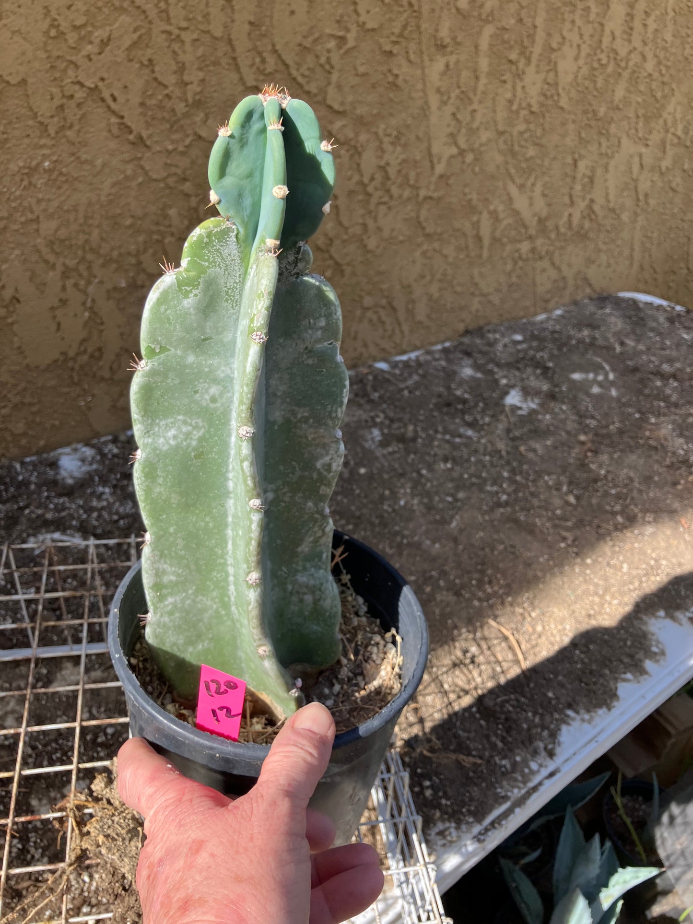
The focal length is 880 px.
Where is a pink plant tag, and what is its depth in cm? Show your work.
Pixel: (220, 703)
Edges: (213, 667), (224, 737)
Size in the image = sqrt((224 - 213)^2 + (737 - 667)^2) = 71 px
Actual size ≈ 3.6 cm
Depth = focal length * actual size / size in the image = 880 * 3.6 / 71 = 44.6 cm
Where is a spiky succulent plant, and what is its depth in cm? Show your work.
Pixel: (242, 417)
Edges: (233, 672), (265, 89)
Size in the image = sqrt((265 - 233)^2 + (672 - 89)^2) = 584 px
Actual size ≈ 28.0 cm
Depth = focal length * actual size / size in the image = 880 * 28.0 / 584 = 42.2 cm
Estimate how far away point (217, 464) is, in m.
0.431
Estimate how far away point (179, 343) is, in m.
0.410
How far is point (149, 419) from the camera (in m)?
0.421
